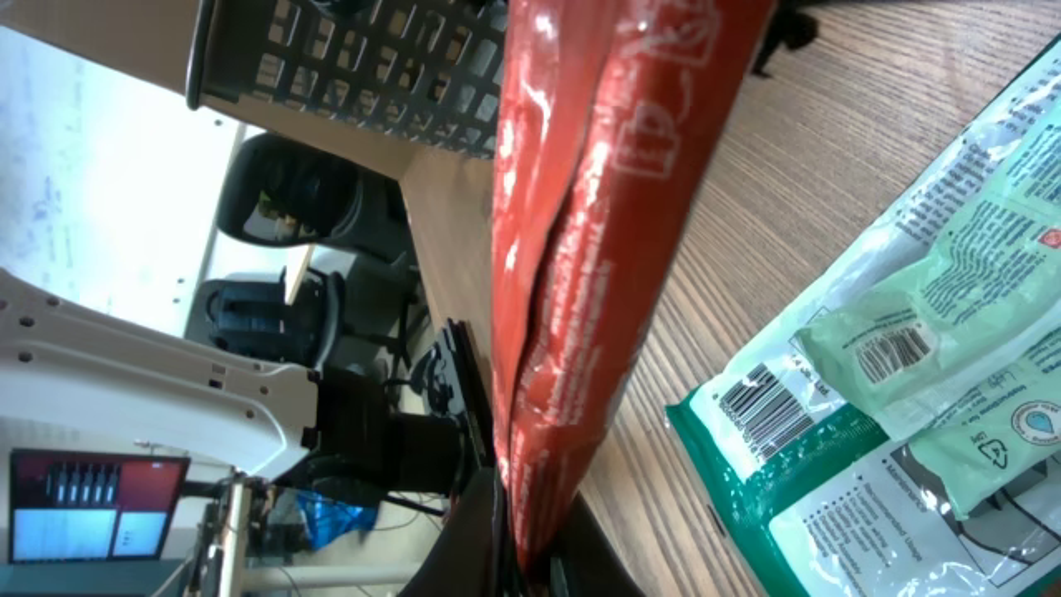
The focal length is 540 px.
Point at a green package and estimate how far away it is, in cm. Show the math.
Location: (959, 312)
Opposite edges: (937, 239), (1030, 345)
Apparent size = sqrt((1030 - 937)^2 + (345 - 239)^2) = 141 px
Real size ≈ 4.7 cm
Depth = focal length * real size / apparent size = 540 * 4.7 / 141 = 18.0 cm
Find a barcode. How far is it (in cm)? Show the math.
Location: (760, 405)
Opposite edges: (738, 381), (787, 442)
Apparent size = sqrt((787 - 738)^2 + (442 - 381)^2) = 78 px
Real size ≈ 3.4 cm
Depth = focal length * real size / apparent size = 540 * 3.4 / 78 = 23.5 cm
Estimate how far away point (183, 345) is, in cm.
32.3
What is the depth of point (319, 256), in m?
2.58
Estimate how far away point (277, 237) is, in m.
1.56
